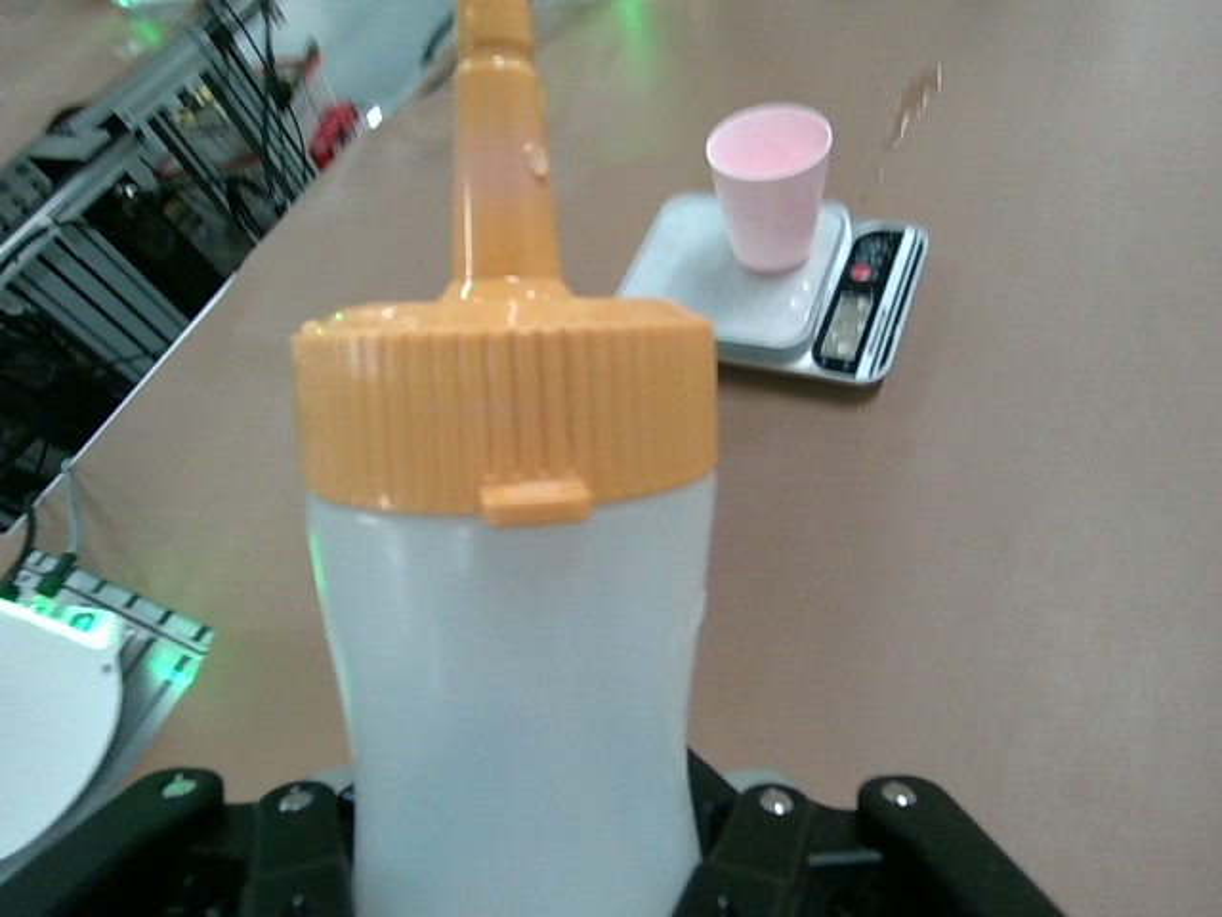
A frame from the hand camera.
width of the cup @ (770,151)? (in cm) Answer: roughly 6.7 cm
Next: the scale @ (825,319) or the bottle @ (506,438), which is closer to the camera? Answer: the bottle
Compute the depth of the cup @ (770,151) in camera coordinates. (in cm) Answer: roughly 46.9 cm
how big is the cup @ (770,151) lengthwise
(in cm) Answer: roughly 10.6 cm
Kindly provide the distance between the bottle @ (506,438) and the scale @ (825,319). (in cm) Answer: roughly 45.8 cm
